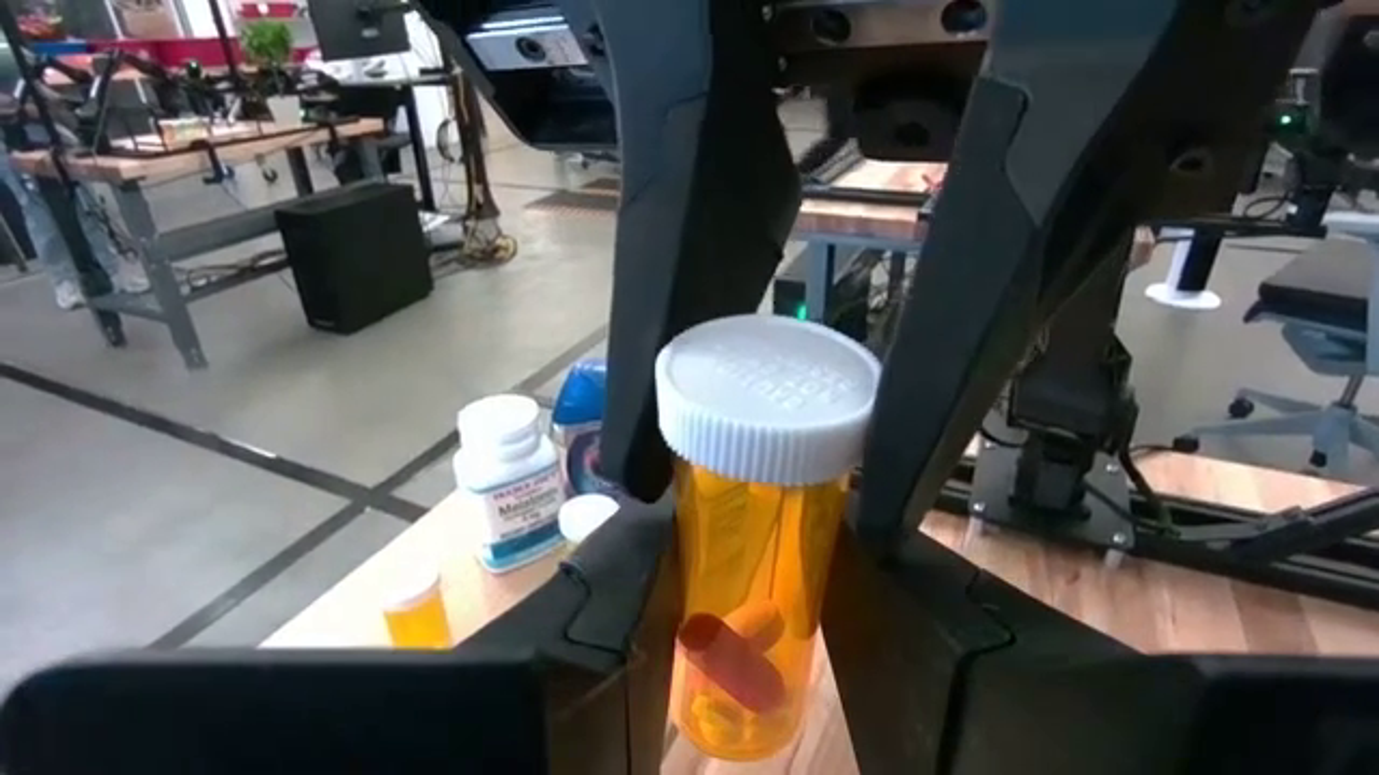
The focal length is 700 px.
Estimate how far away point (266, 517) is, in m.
2.004
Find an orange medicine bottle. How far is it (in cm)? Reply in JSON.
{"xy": [763, 377], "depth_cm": 8.5}
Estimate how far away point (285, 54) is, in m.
3.351
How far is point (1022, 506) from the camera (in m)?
0.598
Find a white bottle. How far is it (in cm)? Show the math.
Pixel: (509, 487)
Edge pixels: (482, 399), (535, 558)
Span in pixels = sqrt((535 - 482)^2 + (558 - 399)^2) = 168 px
Real span ≈ 8.9 cm
Distance from the camera = focal length * real span / span in pixels = 700 * 8.9 / 168 = 37.1 cm
